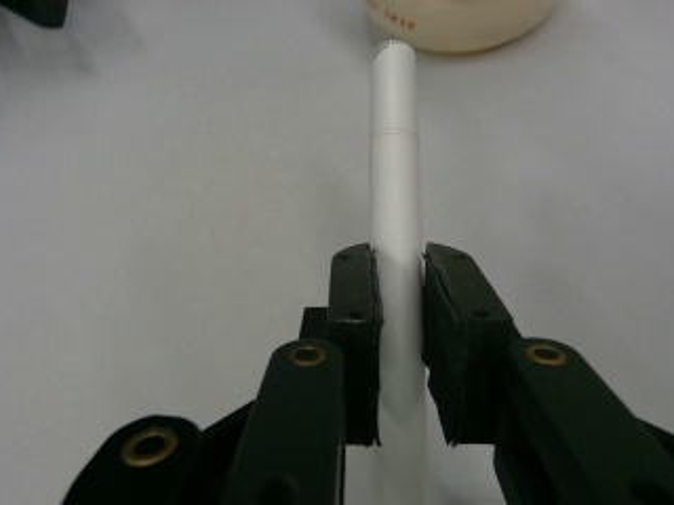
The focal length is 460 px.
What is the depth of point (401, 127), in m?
0.101
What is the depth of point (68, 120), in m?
0.243
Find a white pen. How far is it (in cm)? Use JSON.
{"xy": [394, 158], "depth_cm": 9.8}
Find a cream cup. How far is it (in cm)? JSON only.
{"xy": [460, 26], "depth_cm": 20.5}
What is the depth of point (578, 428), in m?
0.052
